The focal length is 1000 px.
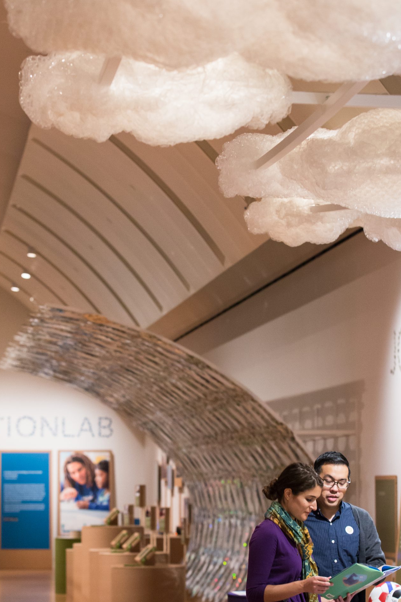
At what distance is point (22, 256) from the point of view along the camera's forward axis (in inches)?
787

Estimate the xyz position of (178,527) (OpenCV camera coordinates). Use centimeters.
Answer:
(-40, 414, 1824)

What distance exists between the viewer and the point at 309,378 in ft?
36.8

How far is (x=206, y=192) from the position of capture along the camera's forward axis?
1111 cm

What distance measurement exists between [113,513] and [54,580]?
2755 mm

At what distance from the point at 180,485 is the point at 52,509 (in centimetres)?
480

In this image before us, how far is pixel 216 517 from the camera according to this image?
15335mm

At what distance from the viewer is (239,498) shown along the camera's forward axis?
45.7 feet

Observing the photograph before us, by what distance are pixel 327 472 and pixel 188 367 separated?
24.6ft

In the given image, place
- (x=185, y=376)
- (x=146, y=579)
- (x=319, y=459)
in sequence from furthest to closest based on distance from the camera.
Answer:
1. (x=185, y=376)
2. (x=146, y=579)
3. (x=319, y=459)

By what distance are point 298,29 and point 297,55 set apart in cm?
12

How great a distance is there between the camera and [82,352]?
557 inches

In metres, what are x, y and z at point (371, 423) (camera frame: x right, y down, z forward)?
(1.58, 1.13, 9.26)

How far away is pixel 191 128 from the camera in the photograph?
365cm

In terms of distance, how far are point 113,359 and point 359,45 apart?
11569 millimetres

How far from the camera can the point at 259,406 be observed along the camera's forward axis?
10.8 metres

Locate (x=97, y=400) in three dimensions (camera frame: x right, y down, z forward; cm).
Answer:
(-219, 211, 2127)

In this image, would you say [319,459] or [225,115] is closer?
[225,115]

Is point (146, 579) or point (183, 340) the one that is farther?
point (183, 340)

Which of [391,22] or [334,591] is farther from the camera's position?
[334,591]

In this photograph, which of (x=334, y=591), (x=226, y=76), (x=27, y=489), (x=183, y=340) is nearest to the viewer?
(x=226, y=76)

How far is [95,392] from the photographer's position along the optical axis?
17073 millimetres

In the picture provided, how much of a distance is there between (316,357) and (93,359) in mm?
4525
